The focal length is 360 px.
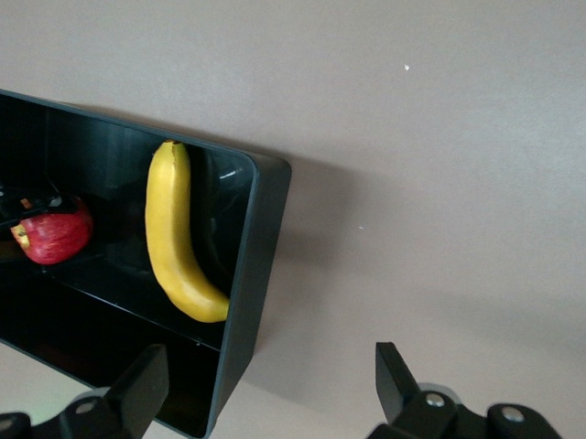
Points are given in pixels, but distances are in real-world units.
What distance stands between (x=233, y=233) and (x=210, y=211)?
0.108ft

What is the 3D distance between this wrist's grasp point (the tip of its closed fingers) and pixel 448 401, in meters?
0.083

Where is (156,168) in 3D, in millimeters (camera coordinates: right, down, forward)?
(-129, -49, 328)

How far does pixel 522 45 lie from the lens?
25.3 centimetres

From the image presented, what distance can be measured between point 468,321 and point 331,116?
21.2cm

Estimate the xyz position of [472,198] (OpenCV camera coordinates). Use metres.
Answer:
(0.142, -0.018, 0.283)

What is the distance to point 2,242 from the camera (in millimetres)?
390

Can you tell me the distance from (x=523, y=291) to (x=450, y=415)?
235 millimetres

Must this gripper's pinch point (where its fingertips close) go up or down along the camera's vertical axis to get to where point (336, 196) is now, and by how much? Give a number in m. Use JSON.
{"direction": "up", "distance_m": 0.082}

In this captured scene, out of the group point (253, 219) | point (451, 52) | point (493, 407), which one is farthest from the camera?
point (451, 52)

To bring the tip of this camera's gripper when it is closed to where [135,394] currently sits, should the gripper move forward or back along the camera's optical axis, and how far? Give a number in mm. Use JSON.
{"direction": "back", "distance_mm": 45}

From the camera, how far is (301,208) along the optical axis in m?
0.330

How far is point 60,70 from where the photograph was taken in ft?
1.278

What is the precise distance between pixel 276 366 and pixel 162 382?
24.8cm

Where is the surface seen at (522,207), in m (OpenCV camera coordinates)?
(0.176, -0.011, 0.273)

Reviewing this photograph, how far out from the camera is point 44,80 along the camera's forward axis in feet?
1.310

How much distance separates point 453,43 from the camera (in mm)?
266

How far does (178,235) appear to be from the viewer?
0.341 meters

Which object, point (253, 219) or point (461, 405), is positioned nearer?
point (461, 405)

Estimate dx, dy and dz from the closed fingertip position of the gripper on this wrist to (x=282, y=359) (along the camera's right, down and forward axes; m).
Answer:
(-0.003, 0.086, 0.206)

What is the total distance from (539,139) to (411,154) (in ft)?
0.299

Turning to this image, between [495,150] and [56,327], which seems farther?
[56,327]

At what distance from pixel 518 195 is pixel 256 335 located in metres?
0.272

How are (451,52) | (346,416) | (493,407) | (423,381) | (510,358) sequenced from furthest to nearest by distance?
(346,416) → (423,381) → (510,358) → (451,52) → (493,407)

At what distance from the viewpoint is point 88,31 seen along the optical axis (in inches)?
14.50

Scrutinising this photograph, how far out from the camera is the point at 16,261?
411mm

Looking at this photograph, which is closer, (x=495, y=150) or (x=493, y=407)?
(x=493, y=407)
